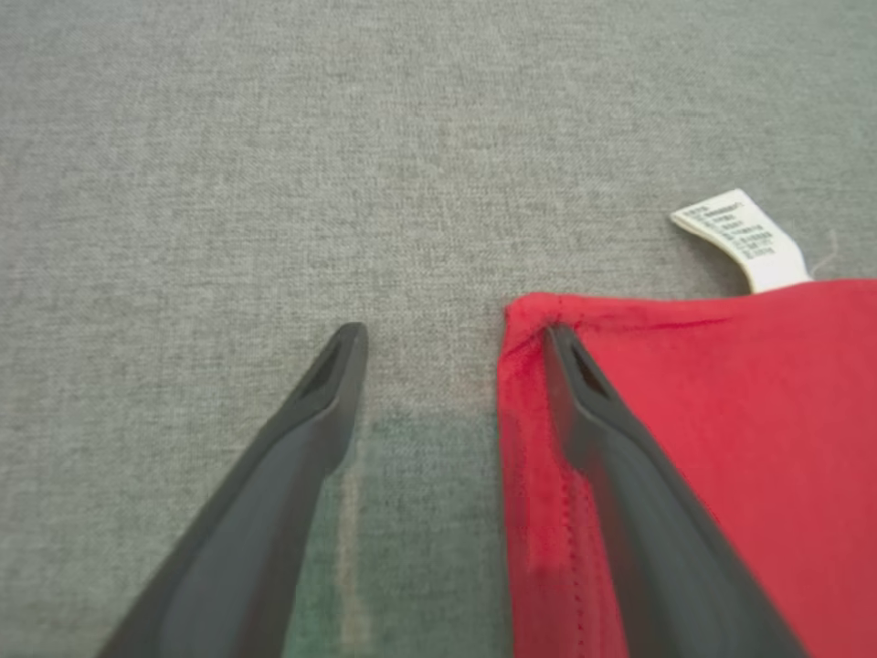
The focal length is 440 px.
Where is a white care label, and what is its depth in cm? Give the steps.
Position in the image: (723, 220)
Edge pixels: (703, 202), (795, 282)
Span in pixels = √((795 - 703)² + (282 - 202)²) = 122 px
Actual span ≈ 3.1 cm
Depth = focal length · actual span / span in pixels = 440 · 3.1 / 122 = 11.2 cm
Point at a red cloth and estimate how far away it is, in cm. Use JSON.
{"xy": [826, 396], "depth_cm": 10.3}
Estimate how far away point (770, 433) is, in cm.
10.0
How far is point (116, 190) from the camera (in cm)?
11.2
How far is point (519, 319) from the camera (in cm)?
10.2
